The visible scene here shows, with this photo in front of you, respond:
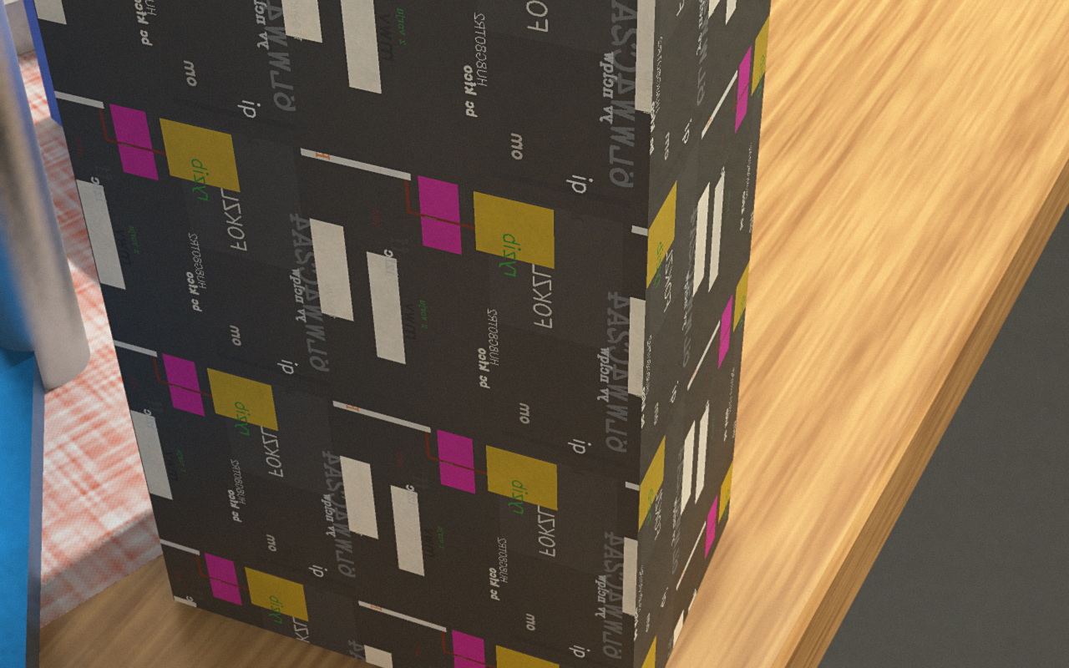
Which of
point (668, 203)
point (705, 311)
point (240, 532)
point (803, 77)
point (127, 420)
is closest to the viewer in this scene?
point (668, 203)

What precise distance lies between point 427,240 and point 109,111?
54 millimetres

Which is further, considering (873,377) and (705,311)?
(873,377)

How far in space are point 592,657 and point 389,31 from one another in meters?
0.127

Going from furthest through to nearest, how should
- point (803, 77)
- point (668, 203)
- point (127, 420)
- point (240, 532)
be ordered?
point (803, 77), point (127, 420), point (240, 532), point (668, 203)

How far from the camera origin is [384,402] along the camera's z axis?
29.6 centimetres

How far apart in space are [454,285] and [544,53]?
4.7 cm

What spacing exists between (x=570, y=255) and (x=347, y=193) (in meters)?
0.036

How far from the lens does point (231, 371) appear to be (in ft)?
1.006

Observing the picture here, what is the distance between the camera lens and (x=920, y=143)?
47.4cm

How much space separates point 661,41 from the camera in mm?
233

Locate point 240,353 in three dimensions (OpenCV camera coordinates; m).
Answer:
(-0.050, 0.003, 0.302)

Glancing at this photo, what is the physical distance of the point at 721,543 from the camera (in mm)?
371

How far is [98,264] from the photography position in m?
0.302

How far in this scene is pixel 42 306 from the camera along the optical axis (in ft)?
1.292

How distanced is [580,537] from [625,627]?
2.2cm

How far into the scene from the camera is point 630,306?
0.261 m

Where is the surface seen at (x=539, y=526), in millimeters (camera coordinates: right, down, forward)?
(1, 32, 301)

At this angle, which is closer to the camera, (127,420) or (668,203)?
(668,203)

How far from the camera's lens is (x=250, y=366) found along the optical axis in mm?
304

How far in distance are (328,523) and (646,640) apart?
61 mm

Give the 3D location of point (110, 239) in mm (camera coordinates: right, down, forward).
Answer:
(-70, -16, 296)

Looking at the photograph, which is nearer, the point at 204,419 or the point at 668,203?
the point at 668,203
